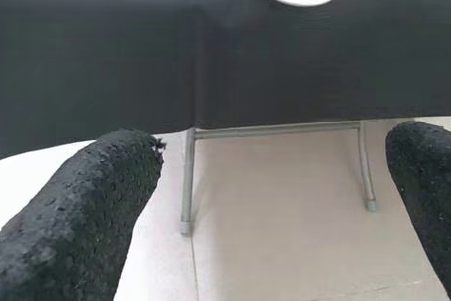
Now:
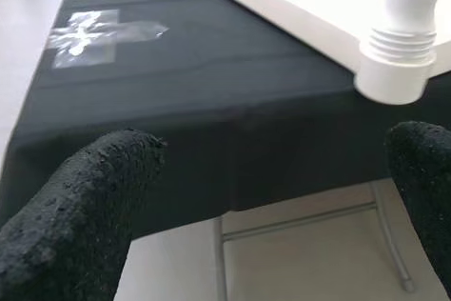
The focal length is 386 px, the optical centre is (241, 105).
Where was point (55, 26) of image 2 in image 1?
out of view
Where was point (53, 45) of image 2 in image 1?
out of view
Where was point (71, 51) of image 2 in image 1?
out of view
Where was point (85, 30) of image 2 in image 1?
out of view
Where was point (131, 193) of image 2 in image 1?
on the gripper
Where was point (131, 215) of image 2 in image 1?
on the gripper
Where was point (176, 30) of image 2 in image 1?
out of view
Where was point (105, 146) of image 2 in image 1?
on the gripper
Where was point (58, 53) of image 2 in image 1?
out of view
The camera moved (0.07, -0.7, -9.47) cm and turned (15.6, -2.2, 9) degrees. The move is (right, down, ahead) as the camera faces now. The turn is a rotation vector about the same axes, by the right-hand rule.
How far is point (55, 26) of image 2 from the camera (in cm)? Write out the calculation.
Same point in image 1: out of view, so can't triangulate
Depth: about 44.4 cm
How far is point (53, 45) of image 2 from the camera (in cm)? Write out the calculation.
Same point in image 1: out of view, so can't triangulate
Depth: about 40.0 cm
